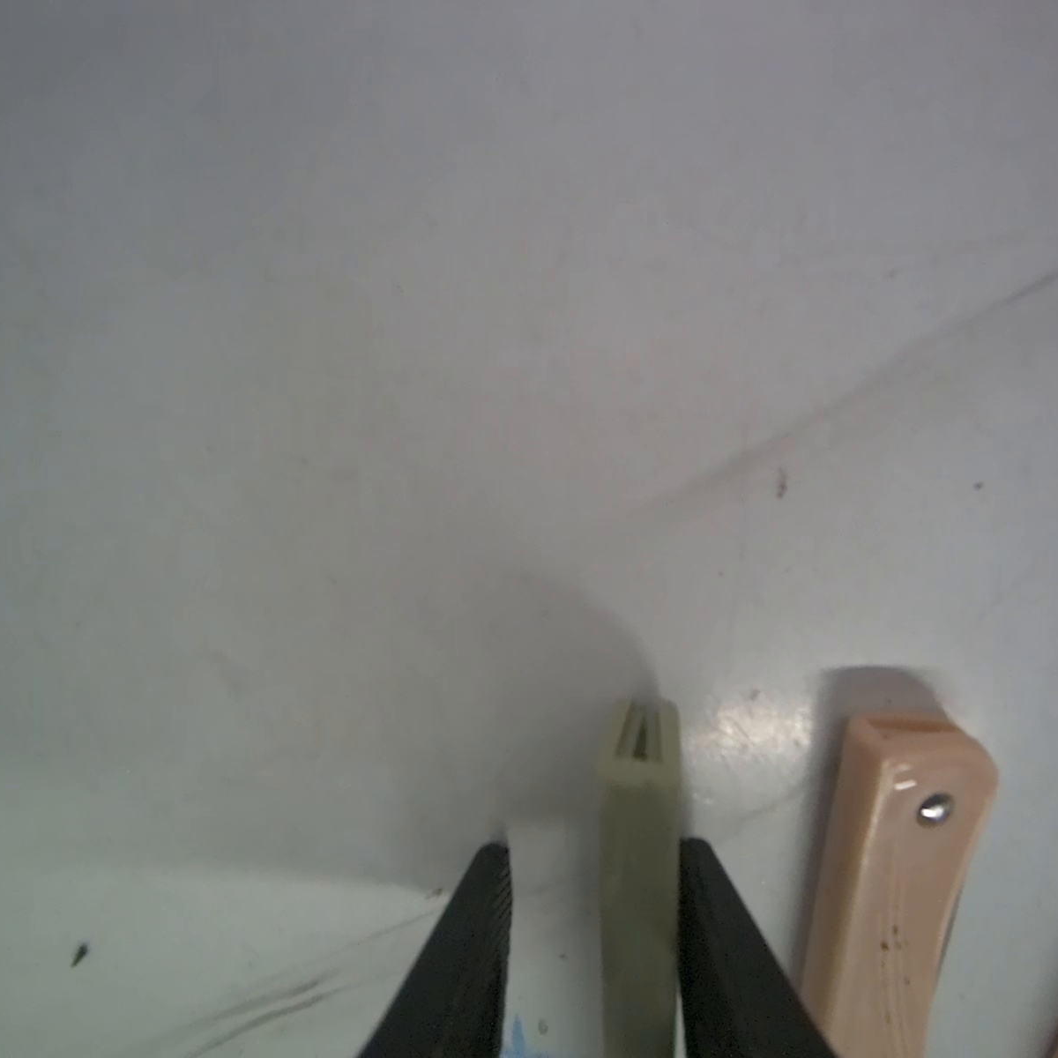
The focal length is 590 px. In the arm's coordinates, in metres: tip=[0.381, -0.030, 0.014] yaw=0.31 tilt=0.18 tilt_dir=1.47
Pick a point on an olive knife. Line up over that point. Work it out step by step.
Olive knife: pixel (640, 879)
Going straight down, the gripper lands at: (571, 868)
Gap right in the image ~ 0.007 m
Gap up in the image ~ 0.017 m
Image right, in the arm's axes = (cos(yaw), sin(yaw)) = (cos(0.31), sin(0.31)) = (0.952, 0.305)
Image up, in the arm's axes = (-sin(yaw), cos(yaw)) = (-0.305, 0.952)
Move = gap right * image right + gap up * image up = 0.007 * (0.952, 0.305) + 0.017 * (-0.305, 0.952) = (0.001, 0.018) m
New position = tip + move = (0.381, -0.030) + (0.001, 0.018) = (0.382, -0.012) m
Length of the move = sqrt(0.001**2 + 0.018**2) = 0.018 m
Lined up before moving (within 0.02 m)? 0.018 < 0.02, so yes
